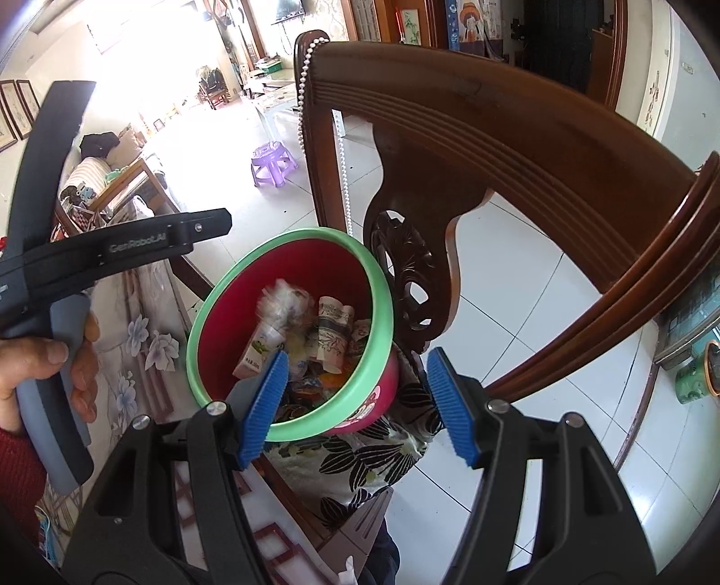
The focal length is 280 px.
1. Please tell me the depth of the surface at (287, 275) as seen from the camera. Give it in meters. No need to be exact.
~0.38 m.
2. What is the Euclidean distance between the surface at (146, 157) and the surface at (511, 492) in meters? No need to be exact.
~2.77 m.
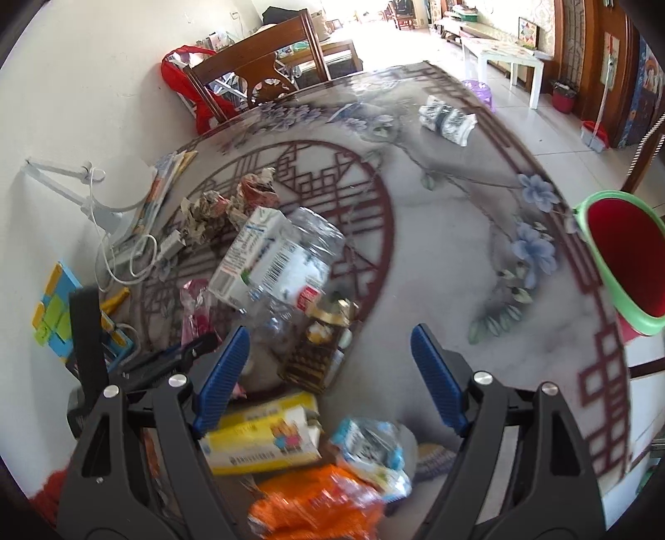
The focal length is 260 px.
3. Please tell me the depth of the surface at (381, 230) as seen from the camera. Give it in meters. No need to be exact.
~0.28 m.
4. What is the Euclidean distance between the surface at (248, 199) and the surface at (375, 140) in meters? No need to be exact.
~0.21 m.
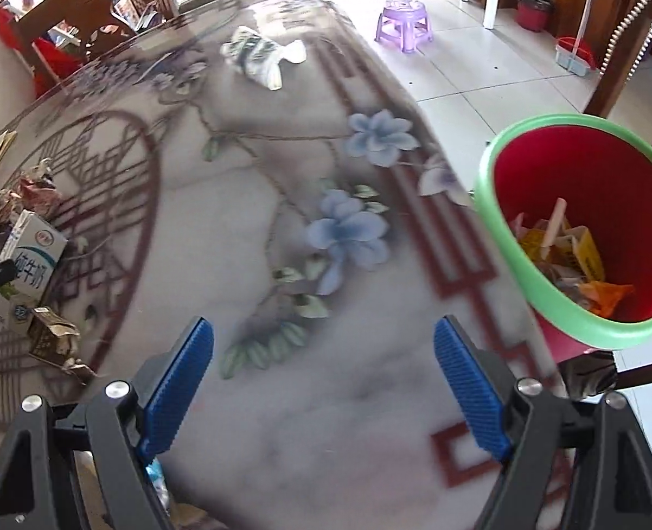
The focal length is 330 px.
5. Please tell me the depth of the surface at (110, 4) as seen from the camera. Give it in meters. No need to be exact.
~0.47 m.
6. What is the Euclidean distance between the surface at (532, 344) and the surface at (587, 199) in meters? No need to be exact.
~0.26 m.
